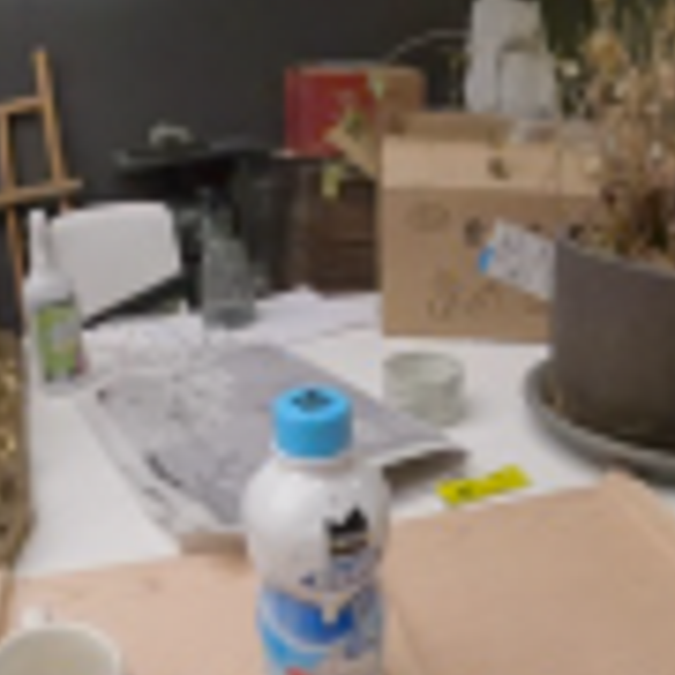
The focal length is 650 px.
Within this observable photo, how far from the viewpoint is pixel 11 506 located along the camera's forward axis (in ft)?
1.59

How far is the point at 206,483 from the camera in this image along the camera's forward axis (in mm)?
561

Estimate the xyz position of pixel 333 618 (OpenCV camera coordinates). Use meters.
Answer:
(-0.001, 0.122, 0.267)

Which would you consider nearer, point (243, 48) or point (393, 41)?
point (243, 48)

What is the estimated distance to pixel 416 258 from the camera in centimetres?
88.7

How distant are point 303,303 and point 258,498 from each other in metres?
0.81

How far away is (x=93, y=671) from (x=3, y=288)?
2282mm

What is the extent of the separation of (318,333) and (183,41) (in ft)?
5.92

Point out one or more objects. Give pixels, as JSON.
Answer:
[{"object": "water bottle", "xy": [318, 588]}]

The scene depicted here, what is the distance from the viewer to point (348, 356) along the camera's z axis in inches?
34.02

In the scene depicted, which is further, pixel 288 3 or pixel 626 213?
pixel 288 3

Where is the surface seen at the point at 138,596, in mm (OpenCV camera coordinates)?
(-146, 184, 435)

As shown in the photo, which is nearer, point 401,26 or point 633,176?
point 633,176

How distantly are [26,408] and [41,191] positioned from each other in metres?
1.66

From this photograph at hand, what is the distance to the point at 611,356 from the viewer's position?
574mm

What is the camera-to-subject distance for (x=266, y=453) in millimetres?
611

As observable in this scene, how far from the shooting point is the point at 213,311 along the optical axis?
953mm

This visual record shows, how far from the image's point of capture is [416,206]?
0.86 metres
